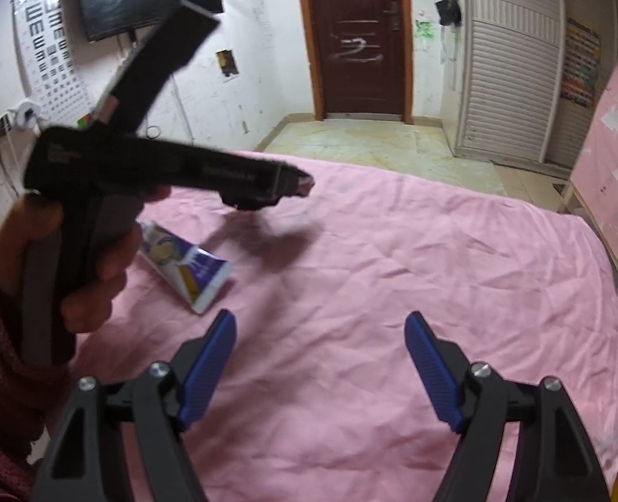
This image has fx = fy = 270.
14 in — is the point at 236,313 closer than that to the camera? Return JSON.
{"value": true}
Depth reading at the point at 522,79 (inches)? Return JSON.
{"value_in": 42.7}
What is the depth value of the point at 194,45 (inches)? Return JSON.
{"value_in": 4.0}
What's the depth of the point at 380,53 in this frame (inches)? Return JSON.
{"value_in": 70.9}
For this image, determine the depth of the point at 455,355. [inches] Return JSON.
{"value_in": 3.1}
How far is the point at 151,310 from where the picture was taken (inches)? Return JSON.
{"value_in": 7.2}
